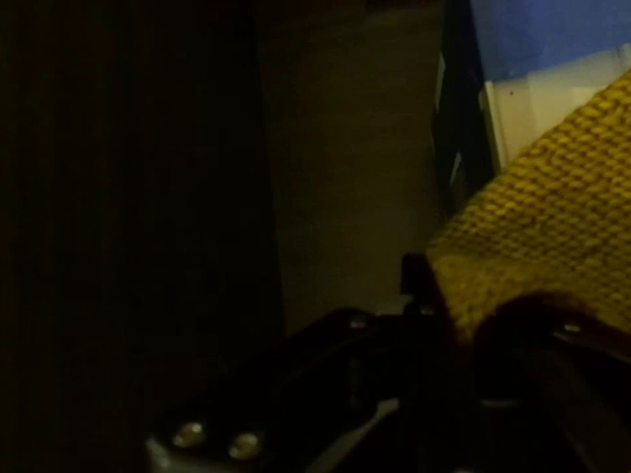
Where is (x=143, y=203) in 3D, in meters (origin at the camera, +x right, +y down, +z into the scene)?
(-0.077, -0.015, 0.222)

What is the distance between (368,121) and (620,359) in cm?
35.5

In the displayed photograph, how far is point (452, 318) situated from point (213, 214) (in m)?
0.21

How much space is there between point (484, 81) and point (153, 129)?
0.16 meters

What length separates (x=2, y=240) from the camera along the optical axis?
0.14 m

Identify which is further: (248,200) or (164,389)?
(248,200)

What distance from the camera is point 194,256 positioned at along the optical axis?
0.27 m

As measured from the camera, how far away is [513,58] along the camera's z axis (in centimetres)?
18.0

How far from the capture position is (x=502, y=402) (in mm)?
96

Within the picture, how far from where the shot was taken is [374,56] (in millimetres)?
442

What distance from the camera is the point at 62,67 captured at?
18.0 centimetres

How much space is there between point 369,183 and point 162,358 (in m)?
0.26

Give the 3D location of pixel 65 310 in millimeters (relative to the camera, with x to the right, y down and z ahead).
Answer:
(-82, 24, 164)

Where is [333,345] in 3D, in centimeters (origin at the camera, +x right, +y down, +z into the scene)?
(0.4, 2.5, 10.9)

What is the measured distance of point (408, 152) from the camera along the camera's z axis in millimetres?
421

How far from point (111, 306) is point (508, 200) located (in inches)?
5.80

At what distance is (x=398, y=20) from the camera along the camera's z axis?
0.44 meters

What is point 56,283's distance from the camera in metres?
0.16

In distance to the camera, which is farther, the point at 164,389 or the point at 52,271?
the point at 164,389

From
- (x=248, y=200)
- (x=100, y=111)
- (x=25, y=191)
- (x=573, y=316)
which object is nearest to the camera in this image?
(x=573, y=316)

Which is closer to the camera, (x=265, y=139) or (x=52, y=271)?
(x=52, y=271)

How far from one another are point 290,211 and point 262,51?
16.0 centimetres

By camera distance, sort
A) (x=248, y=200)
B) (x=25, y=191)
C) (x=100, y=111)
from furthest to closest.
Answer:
(x=248, y=200) → (x=100, y=111) → (x=25, y=191)
